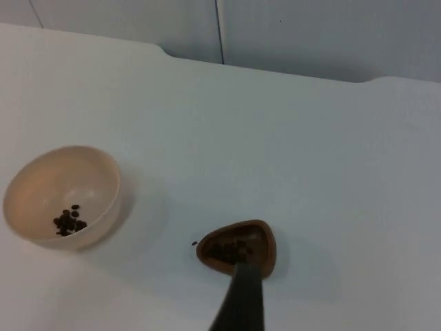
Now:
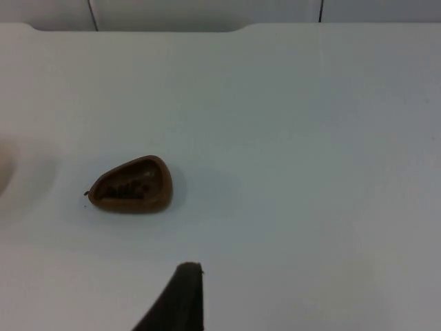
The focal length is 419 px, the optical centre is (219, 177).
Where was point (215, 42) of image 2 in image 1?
[340, 92]
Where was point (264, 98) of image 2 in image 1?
[384, 170]
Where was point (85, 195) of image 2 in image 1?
[193, 245]
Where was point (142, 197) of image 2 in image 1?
[245, 261]
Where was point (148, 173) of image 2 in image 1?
[254, 236]
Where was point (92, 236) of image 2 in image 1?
[194, 291]
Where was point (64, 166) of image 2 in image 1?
[177, 209]
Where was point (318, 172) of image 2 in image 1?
[433, 272]
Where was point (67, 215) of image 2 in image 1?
[174, 263]
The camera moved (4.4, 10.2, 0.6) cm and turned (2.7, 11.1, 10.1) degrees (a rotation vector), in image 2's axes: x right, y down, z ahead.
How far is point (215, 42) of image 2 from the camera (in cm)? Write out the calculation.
In image 1: (340, 92)
Lens distortion: small
Corrected for the turn = (340, 92) rotated by (-2.7, -11.1, -10.1) degrees = (241, 103)
Shift in y = 103 - 42 = 61 px
Pixels from centre = 103 - 177 = -74 px
Depth = (focal length × move down - pixels from centre × move ahead) / shift = (419 × 10.2 - (-74) × 0.6) / 61 = (4273.8 - (-44.4)) / 61 = 4318.2 / 61 = 70.8 cm
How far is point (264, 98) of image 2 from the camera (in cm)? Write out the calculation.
In image 1: (384, 170)
Lens distortion: small
Corrected for the turn = (384, 170) rotated by (-2.7, -11.1, -10.1) degrees = (294, 169)
Shift in y = 169 - 98 = 71 px
Pixels from centre = 169 - 177 = -8 px
Depth = (focal length × move down - pixels from centre × move ahead) / shift = (419 × 10.2 - (-8) × 0.6) / 71 = (4273.8 - (-4.8)) / 71 = 4278.6 / 71 = 60.3 cm
